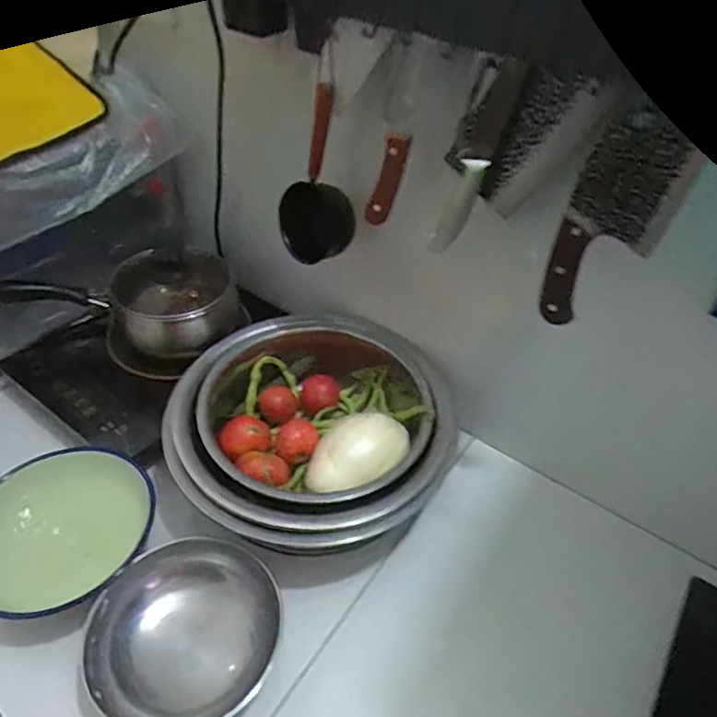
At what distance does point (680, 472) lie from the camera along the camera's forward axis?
742 mm

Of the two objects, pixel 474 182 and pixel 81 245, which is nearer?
pixel 474 182

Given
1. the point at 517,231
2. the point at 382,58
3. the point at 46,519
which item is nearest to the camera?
the point at 382,58

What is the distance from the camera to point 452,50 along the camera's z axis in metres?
0.470

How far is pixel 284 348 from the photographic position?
81.7cm

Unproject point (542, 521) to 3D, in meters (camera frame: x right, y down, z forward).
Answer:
(0.233, 0.207, 0.700)

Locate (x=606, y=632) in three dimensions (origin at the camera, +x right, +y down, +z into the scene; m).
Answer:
(0.309, 0.341, 0.686)

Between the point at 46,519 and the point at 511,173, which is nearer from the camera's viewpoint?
the point at 511,173

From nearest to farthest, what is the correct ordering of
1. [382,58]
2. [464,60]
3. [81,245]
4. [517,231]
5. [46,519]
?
[464,60]
[382,58]
[517,231]
[46,519]
[81,245]

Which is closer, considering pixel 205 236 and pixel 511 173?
pixel 511 173

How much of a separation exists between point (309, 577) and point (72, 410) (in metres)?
0.411

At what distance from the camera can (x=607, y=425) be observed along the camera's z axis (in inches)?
29.50

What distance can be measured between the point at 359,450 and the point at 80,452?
0.341 meters

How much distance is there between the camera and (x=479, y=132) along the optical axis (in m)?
0.512

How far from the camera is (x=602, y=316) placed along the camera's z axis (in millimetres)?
687

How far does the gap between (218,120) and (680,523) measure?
0.802 meters

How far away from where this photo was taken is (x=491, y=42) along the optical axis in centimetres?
44.8

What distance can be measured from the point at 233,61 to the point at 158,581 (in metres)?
0.581

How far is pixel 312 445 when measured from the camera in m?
0.714

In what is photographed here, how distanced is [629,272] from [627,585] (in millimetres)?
387

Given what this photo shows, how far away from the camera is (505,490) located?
721mm

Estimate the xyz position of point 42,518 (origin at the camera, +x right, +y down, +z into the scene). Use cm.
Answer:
(-37.6, 19.1, 65.7)

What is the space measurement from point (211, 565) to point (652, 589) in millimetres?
533
